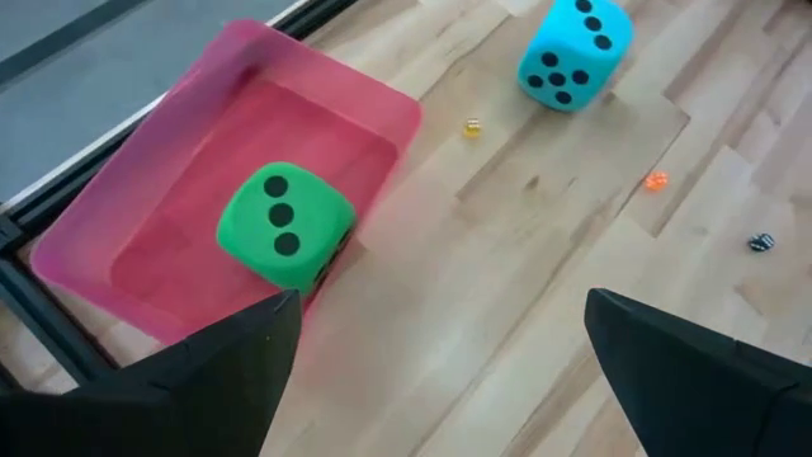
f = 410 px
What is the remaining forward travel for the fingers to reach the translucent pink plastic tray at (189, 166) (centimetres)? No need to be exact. ~27 cm
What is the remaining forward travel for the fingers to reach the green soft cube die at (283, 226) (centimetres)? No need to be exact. ~17 cm
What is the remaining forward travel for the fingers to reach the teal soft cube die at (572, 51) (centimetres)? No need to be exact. ~31 cm
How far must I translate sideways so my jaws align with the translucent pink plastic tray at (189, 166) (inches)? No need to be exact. Left 8 in
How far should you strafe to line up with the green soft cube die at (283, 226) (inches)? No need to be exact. Left 4 in
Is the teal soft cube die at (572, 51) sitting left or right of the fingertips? Right
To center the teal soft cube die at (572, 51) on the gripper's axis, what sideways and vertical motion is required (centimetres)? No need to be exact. Right 14 cm and up 8 cm
